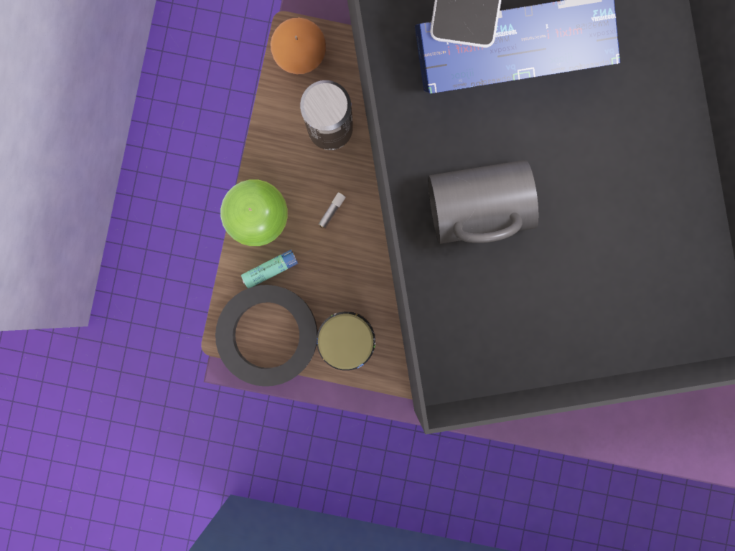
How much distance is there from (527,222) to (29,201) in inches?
28.79

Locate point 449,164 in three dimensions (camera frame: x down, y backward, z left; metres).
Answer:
(-0.129, -1.171, -0.096)

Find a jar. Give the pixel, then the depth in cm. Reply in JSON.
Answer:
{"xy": [346, 341], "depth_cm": 105.3}

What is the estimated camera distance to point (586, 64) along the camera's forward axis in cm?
111.0

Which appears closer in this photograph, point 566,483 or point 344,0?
point 344,0

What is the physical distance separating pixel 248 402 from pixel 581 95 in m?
0.936

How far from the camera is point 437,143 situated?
1172 mm

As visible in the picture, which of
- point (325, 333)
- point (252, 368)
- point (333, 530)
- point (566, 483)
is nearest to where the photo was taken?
point (325, 333)

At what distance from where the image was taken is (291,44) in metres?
1.120

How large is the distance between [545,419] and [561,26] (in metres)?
0.444

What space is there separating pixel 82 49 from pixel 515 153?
0.727m

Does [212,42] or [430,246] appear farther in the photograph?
[212,42]

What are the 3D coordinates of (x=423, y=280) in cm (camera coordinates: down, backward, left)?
(0.6, -116.6, -6.5)

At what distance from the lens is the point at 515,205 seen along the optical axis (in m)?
1.094

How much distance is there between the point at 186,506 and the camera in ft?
6.050

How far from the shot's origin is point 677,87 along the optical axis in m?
1.175

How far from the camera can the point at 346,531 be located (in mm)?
1732

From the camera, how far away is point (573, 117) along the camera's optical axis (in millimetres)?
1173
